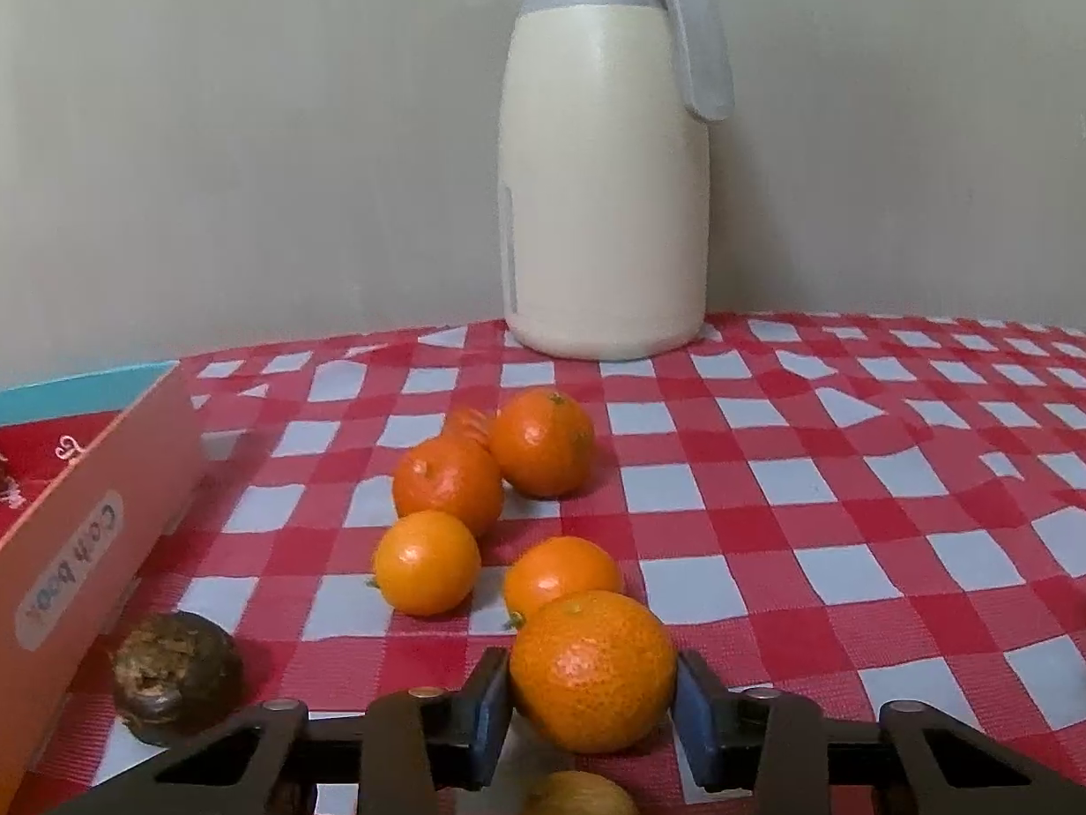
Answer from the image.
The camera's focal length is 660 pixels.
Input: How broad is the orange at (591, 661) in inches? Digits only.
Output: 1.4
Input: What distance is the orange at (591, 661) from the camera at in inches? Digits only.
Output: 5.1
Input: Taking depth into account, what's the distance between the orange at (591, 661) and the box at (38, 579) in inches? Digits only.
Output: 6.8
